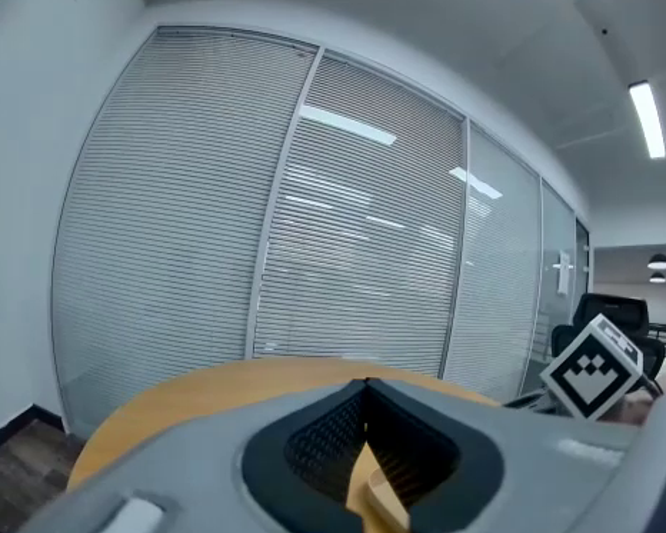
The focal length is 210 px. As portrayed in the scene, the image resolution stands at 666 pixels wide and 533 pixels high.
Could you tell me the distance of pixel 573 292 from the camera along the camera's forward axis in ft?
5.41

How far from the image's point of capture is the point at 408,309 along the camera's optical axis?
1.08 metres

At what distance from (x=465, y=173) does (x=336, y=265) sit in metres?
1.07

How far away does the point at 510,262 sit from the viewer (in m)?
1.30

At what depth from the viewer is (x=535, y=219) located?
4.652 feet

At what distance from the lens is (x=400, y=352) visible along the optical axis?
1.07m

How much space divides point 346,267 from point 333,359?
1.367ft

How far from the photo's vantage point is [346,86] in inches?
40.35

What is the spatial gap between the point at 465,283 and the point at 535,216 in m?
1.18

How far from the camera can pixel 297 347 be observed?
951 millimetres

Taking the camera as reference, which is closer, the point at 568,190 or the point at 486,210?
the point at 486,210

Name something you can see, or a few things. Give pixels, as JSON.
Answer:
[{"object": "container", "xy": [383, 500]}]

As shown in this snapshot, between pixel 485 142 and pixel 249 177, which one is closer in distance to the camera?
pixel 249 177

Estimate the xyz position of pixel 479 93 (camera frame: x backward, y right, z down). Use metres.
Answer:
(-1.297, 1.181, -1.530)

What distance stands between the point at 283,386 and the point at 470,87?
7.721 ft

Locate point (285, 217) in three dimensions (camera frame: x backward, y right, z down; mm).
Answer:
(-949, -213, -213)

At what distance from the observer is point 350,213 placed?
102.0 cm

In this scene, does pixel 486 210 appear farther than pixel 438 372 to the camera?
Yes
